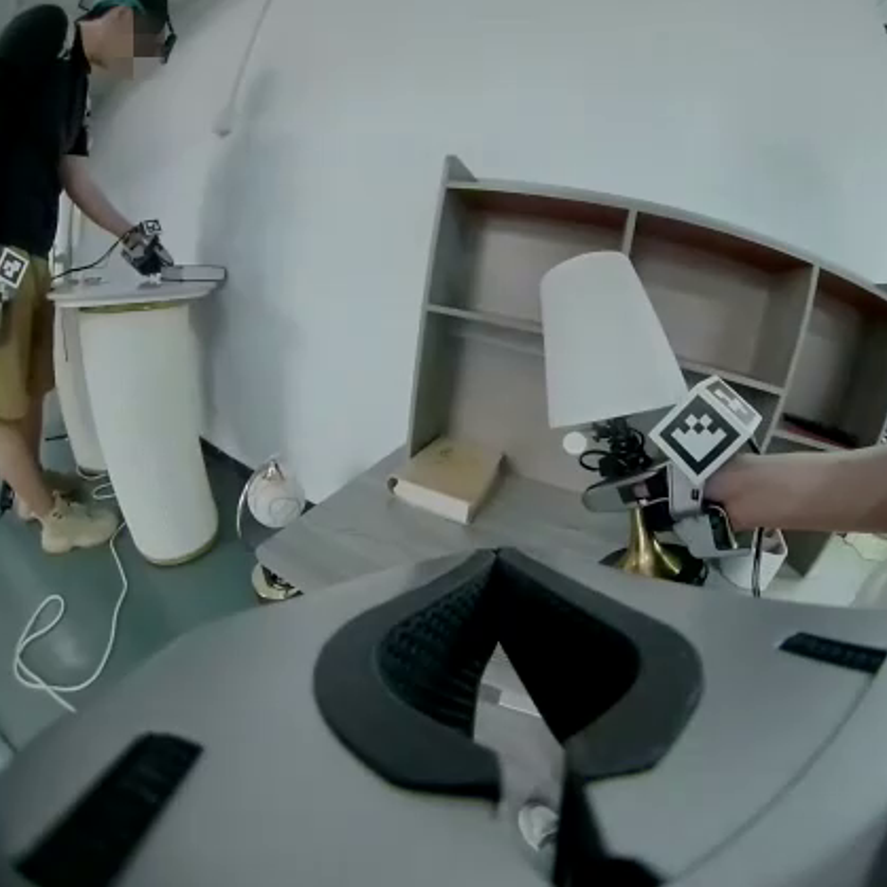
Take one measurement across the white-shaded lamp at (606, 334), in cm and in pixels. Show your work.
Physical span ≈ 12.5 cm
Endpoints: (545, 346), (659, 325)
Span in pixels = √((659 − 545)² + (346 − 325)²) = 116 px
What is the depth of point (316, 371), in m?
0.841
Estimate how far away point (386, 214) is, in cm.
66.7
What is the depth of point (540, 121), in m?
0.524
